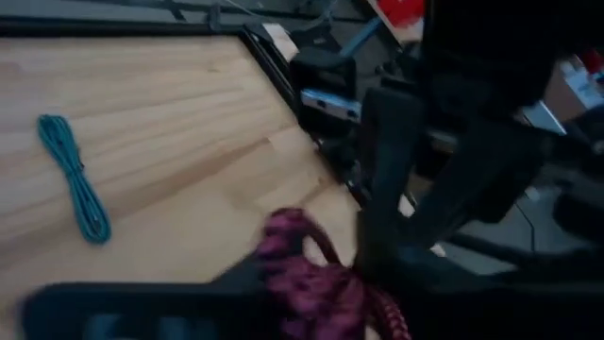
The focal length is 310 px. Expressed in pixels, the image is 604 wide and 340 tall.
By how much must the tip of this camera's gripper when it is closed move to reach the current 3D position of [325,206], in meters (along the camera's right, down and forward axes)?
(0.031, 0.047, 0.488)

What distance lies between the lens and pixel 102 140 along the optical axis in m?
0.39

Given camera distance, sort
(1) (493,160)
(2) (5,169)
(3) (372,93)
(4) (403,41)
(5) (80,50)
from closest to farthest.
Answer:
1. (1) (493,160)
2. (3) (372,93)
3. (2) (5,169)
4. (5) (80,50)
5. (4) (403,41)

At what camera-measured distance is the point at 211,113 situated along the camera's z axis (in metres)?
0.53

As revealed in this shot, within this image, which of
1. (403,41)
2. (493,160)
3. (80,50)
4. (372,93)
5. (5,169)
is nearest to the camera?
(493,160)

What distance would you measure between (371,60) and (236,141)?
299.8 cm

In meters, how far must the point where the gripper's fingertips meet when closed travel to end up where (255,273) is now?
0.05

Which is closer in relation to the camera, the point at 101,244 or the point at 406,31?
the point at 101,244

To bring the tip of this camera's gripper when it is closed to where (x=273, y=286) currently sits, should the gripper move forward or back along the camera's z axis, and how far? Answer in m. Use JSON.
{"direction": "back", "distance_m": 0.052}

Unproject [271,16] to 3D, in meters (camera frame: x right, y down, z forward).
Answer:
(-0.280, -1.329, 2.588)

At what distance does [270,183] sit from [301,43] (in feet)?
6.25

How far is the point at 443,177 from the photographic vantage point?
0.411ft

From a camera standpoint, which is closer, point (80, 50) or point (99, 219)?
point (99, 219)

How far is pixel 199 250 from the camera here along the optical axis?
403 millimetres

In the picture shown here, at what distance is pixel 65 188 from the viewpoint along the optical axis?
0.34 metres

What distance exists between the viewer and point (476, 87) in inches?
5.53

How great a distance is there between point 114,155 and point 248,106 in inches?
10.59

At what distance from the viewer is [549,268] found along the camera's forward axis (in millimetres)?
499

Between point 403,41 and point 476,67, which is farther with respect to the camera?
point 403,41

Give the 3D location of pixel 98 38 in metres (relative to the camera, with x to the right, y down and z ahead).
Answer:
(-0.313, -0.205, 0.461)

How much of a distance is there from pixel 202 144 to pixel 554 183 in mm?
449

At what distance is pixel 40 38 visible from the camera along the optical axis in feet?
1.33

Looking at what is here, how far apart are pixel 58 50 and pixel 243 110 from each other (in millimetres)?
284

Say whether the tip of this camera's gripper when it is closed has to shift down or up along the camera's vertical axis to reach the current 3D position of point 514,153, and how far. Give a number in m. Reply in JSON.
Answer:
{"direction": "up", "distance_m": 0.027}

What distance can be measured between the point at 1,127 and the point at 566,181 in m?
0.49

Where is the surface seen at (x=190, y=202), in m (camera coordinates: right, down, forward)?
(-0.160, 0.042, 0.427)

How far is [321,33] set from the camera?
2499 millimetres
